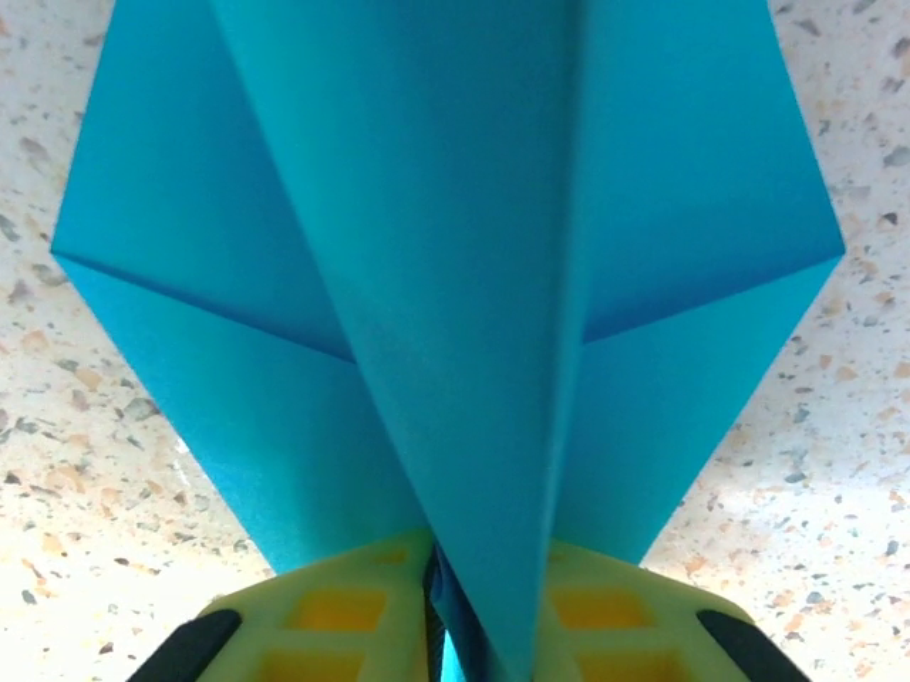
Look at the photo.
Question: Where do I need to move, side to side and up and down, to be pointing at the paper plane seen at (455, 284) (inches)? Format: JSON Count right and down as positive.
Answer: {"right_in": -0.1, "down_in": -2.0}

